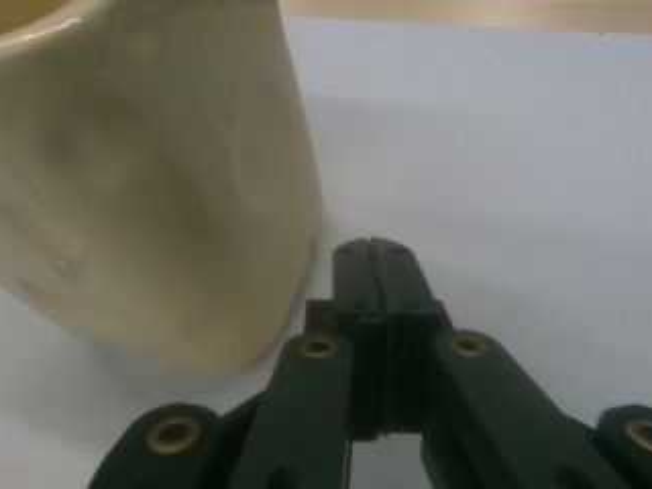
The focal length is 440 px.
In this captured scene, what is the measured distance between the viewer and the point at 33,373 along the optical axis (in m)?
0.159

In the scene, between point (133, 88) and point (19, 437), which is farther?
point (19, 437)

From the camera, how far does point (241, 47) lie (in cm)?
7.8

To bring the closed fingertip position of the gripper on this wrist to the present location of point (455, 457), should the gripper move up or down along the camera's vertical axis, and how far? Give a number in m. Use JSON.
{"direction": "down", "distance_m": 0.025}

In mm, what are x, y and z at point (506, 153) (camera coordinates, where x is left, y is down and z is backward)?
(-78, -40, -192)

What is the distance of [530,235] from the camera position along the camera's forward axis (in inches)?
6.44

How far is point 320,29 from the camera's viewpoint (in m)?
0.286

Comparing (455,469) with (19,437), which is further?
(19,437)

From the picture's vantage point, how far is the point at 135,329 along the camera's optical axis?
12.0 centimetres

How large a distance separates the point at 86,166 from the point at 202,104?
20 mm

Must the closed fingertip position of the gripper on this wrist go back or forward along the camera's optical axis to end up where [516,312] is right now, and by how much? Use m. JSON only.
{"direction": "forward", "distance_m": 0.033}

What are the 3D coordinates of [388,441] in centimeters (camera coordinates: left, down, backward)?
(-1.7, 5.4, -12.1)

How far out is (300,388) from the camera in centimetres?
6.2

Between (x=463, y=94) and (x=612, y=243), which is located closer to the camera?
(x=612, y=243)

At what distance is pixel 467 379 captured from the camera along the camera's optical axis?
0.063m

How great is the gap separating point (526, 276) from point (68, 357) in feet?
0.548

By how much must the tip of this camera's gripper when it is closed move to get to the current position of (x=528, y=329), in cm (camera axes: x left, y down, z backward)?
(-5.6, 2.1, -2.9)

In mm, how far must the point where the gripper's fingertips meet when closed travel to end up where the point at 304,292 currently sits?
54

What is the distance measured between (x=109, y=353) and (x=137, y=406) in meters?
0.026

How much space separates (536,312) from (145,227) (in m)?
0.124

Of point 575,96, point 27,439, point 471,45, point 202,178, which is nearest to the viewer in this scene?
point 202,178

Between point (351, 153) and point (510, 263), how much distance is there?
0.088 metres

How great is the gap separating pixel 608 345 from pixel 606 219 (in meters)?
0.053

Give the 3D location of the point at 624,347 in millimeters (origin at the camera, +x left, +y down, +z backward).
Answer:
(-91, 31, -133)

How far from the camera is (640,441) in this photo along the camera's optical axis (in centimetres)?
5.4

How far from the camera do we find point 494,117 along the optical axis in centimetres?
20.8

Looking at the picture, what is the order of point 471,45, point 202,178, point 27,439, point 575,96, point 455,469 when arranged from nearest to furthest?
point 455,469, point 202,178, point 27,439, point 575,96, point 471,45
